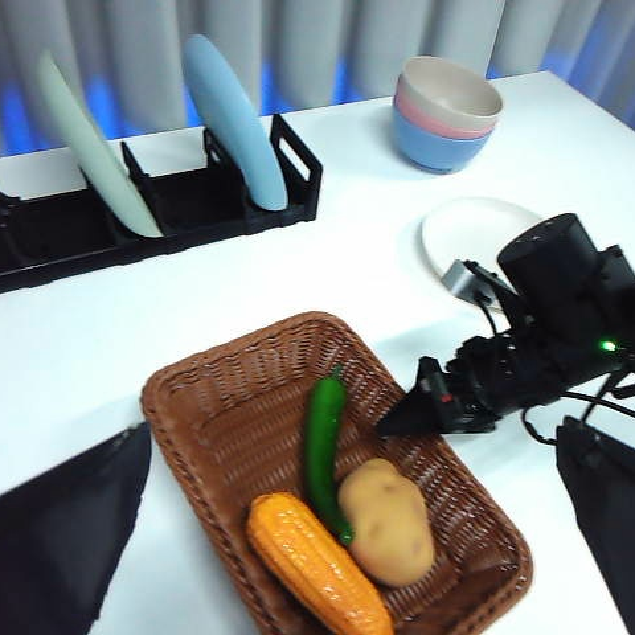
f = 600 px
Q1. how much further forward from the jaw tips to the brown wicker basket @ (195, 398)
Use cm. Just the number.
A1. 35.0

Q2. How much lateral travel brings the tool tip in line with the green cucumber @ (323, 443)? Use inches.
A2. 1.1 to the left

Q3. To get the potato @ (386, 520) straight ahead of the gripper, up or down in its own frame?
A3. down

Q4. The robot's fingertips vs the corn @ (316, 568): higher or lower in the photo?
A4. higher

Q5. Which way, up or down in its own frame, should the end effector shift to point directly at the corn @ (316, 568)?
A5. down

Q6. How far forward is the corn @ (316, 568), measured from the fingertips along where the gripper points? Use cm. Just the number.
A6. 21.4

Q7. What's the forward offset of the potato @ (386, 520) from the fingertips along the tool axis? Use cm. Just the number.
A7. 24.5

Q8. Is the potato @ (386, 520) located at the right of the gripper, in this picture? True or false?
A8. true

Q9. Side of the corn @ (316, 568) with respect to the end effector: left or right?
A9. left

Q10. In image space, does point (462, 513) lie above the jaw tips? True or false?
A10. false

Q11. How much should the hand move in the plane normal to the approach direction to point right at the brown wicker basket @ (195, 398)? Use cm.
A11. 14.0 to the left, then 17.7 down

